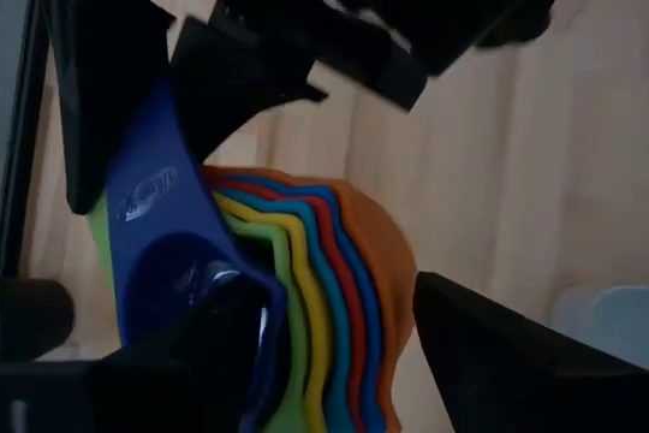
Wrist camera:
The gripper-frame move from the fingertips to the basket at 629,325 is 9.7 inches right, 5.1 inches down and 6.5 inches forward.
